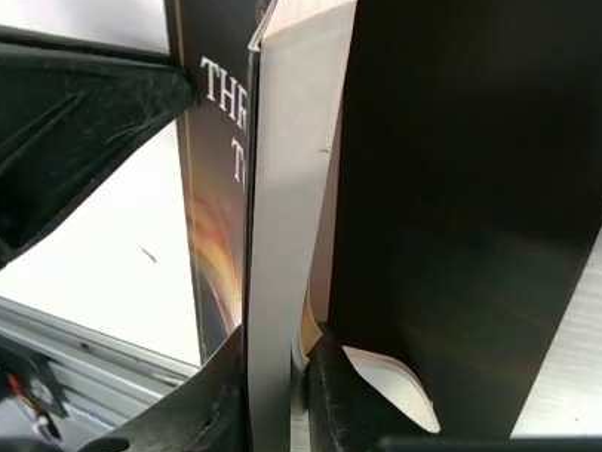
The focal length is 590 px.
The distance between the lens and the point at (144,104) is 0.19 meters.
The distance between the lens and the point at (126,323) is 0.35 meters.
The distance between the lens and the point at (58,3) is 0.24 meters.
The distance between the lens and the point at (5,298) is 0.46 meters.
